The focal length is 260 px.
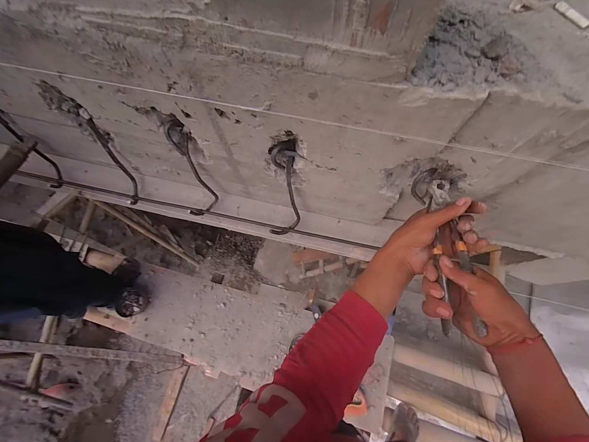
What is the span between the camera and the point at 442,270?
0.362 metres

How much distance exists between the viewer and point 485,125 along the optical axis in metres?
0.285

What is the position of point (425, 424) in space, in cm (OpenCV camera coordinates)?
(64.8, 100.7, 130.0)

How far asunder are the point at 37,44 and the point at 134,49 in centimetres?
14.3

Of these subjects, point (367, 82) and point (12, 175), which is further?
point (12, 175)

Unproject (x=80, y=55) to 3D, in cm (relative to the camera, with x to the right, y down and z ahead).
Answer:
(-25.1, -19.4, 30.7)

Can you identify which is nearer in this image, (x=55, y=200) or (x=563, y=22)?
(x=563, y=22)

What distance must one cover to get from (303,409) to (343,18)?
1.200 feet

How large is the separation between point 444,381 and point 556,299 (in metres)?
0.660

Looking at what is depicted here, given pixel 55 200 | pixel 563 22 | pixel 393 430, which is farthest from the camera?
pixel 55 200

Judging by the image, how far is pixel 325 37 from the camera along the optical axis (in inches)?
8.74

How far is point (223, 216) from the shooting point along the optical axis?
0.637 metres

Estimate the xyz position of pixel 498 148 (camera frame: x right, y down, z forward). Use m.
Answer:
(0.240, -0.086, 0.308)

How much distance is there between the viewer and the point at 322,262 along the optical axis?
104.00 inches

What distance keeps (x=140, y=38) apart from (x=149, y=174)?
1.347 feet

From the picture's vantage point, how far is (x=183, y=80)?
1.017 ft

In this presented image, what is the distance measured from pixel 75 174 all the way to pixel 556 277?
1.234m

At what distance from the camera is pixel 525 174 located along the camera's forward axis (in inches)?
13.65

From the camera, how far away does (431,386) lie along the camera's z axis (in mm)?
1398

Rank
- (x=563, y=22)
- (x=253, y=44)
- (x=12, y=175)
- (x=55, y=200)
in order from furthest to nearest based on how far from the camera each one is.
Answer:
(x=55, y=200)
(x=12, y=175)
(x=563, y=22)
(x=253, y=44)

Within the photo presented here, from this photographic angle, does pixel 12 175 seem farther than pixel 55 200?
No

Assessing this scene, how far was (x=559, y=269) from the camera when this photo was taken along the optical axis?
0.655 m

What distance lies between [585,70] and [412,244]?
242 mm
